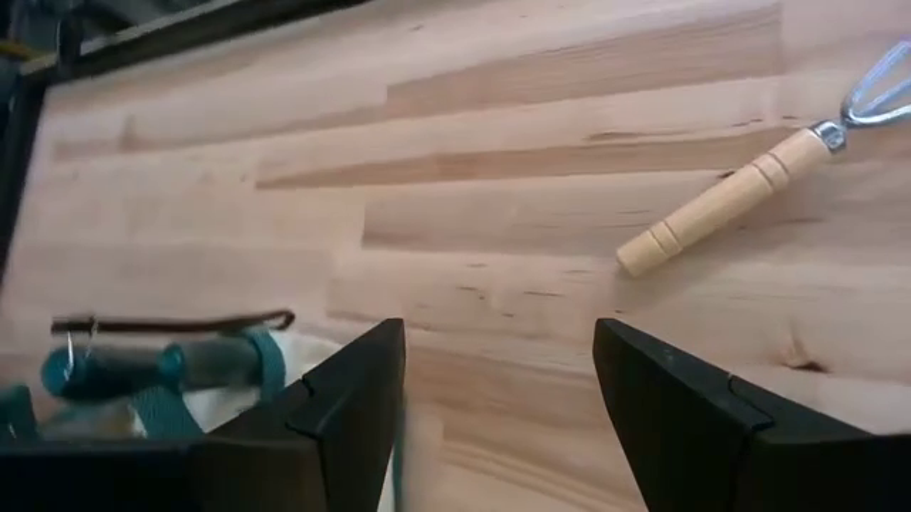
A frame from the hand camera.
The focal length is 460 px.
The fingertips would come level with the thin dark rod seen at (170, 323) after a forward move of 9 inches.
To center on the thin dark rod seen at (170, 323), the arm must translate left.
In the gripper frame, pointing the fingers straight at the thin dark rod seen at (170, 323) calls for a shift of 10 inches to the left and 5 inches down.
